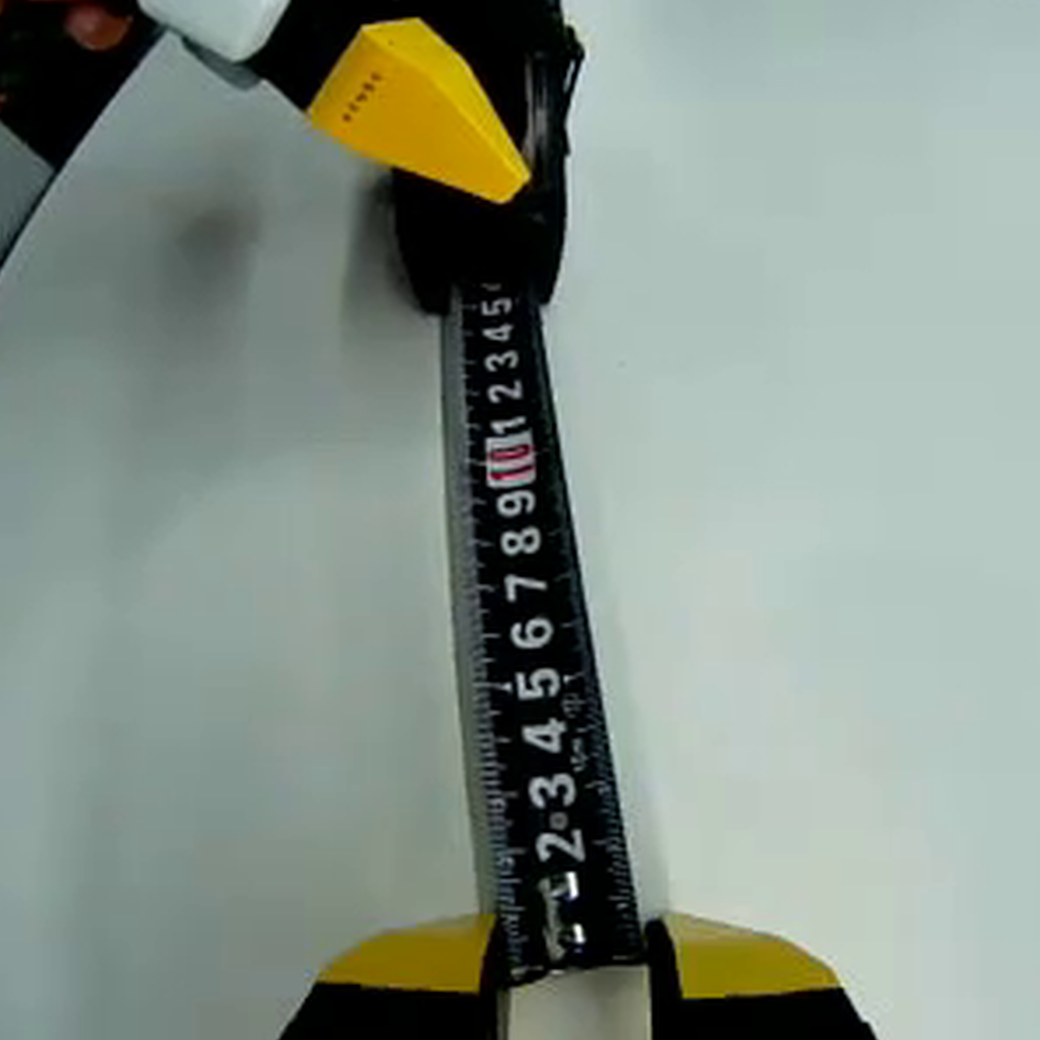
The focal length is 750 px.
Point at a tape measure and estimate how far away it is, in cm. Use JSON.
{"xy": [541, 761], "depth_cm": 12.7}
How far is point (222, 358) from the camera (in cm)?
19.3
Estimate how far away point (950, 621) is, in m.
0.152
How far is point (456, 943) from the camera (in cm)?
9.4
